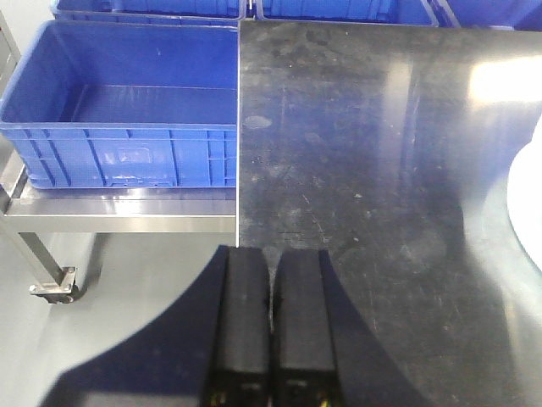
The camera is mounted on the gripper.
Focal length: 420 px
**Question:** Give me the range from the camera to the point at 212,86. Report lengths in millimeters. Format: JSON
**Answer:** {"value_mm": 1034}

**Question:** Find the distance between the point at 22,303 and the camera. Report lengths in millimeters. Format: JSON
**Answer:** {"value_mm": 1084}

**Question:** What's the spatial distance between the point at 34,385 and the point at 214,351 in millimeters? Format: JSON
**Answer:** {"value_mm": 1096}

